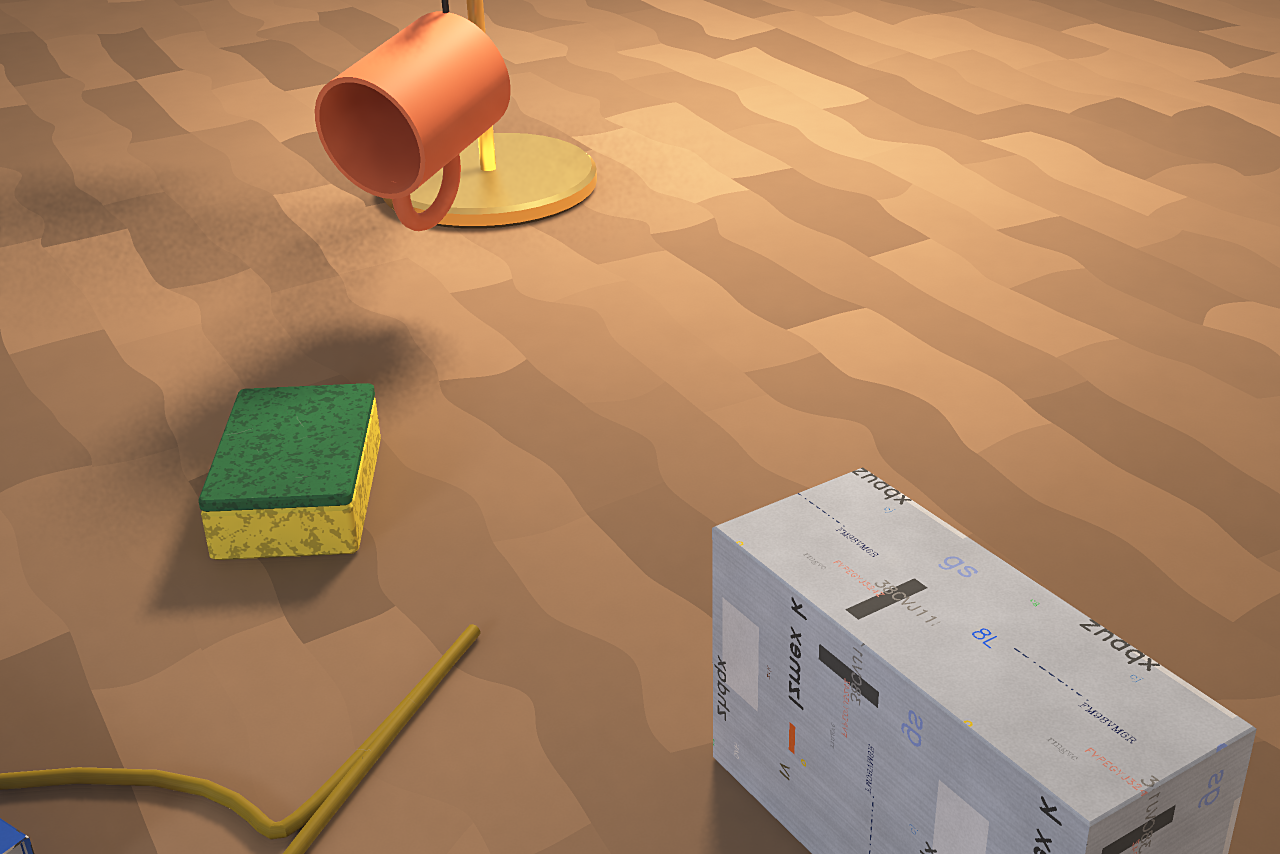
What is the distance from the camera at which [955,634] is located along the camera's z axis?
45.8 centimetres

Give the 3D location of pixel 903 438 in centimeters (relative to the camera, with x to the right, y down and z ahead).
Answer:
(12.8, 0.6, 75.3)

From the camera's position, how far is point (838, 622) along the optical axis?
46.5 cm

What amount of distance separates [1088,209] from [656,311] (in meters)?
0.308

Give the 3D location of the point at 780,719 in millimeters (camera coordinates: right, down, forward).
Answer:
(46, 97, 511)

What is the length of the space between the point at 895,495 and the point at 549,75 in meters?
0.814

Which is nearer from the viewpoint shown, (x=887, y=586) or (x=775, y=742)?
(x=887, y=586)

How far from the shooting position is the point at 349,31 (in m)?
1.385

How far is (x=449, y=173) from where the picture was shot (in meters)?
0.865

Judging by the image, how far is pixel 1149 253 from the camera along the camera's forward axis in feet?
3.052

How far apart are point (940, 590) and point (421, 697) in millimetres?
215

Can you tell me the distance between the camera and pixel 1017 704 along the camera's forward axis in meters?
0.431

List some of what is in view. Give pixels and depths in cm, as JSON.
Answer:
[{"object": "mug", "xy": [434, 98], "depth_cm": 78.9}]

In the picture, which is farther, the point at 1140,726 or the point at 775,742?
the point at 775,742

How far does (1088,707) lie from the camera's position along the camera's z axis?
0.429 m

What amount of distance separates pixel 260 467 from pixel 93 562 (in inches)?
3.30

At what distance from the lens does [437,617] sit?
0.640 metres

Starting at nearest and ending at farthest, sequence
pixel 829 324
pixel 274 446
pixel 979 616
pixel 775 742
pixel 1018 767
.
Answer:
pixel 1018 767 < pixel 979 616 < pixel 775 742 < pixel 274 446 < pixel 829 324
